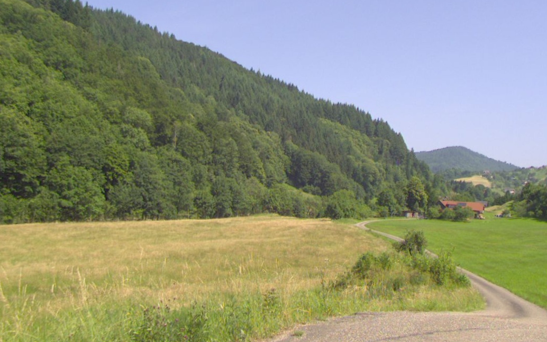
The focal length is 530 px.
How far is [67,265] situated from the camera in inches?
2009

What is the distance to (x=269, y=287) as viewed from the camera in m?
47.5

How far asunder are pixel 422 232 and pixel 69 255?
1911 inches

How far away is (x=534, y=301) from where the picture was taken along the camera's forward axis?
32902mm

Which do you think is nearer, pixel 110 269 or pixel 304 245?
pixel 110 269

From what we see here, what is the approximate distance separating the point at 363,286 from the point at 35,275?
1150 inches

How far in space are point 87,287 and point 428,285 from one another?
1040 inches

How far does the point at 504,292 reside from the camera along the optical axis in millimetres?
39206

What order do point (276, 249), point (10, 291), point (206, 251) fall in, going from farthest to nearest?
point (276, 249), point (206, 251), point (10, 291)

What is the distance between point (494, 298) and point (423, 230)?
4582 cm

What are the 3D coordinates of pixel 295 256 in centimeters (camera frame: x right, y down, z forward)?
(295, 1120, 7128)

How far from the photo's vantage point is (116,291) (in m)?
39.9

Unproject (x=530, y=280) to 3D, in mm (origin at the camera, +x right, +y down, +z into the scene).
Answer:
(23759, 9816, 49888)

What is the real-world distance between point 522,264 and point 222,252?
37.8 meters

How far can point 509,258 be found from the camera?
2979 inches

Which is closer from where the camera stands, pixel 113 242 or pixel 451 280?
pixel 451 280

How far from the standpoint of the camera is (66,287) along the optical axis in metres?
41.1

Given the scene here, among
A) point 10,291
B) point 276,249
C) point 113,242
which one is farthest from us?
point 113,242

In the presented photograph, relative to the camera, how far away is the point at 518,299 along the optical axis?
32989 millimetres

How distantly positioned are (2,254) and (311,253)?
133 ft

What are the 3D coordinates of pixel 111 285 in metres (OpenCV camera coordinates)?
(-13.98, 9.48, 44.14)

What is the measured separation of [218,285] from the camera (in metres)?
47.7

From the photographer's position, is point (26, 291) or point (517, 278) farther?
point (517, 278)
